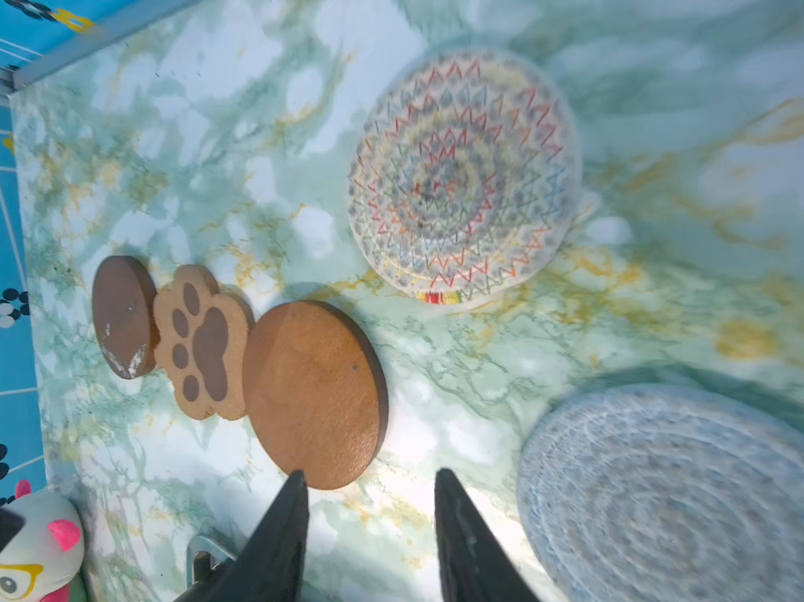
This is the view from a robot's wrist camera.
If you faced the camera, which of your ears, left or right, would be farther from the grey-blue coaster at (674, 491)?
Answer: right
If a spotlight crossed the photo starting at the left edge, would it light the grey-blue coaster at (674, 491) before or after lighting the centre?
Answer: after
